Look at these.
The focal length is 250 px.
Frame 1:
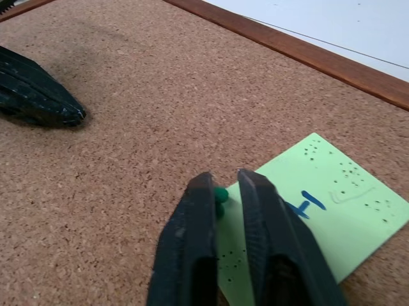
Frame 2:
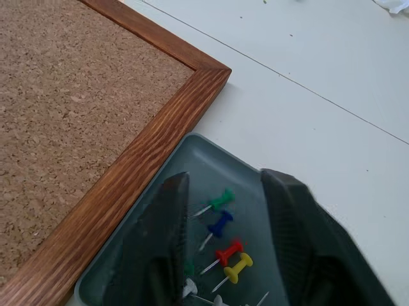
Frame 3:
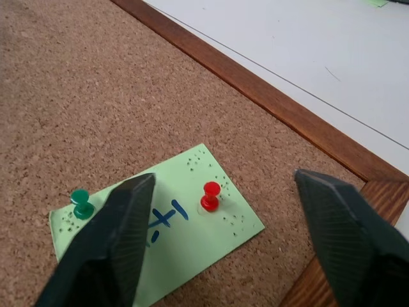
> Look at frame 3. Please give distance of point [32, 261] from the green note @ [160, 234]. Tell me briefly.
Roughly 1.9 in.
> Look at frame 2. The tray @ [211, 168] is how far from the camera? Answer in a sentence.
Its depth is about 5.7 in.
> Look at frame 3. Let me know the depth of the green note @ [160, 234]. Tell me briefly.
Looks like 4.1 in.
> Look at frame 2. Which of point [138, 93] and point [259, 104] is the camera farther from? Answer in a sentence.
The more distant is point [259, 104].
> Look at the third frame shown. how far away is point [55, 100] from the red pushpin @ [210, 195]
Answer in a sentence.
It's about 4.0 in.
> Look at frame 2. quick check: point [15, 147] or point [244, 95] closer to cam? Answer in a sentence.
Point [15, 147] is closer.
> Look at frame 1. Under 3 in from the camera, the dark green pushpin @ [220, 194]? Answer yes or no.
no
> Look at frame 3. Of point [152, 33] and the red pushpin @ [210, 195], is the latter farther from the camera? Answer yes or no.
no
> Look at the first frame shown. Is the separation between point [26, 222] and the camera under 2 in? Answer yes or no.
no
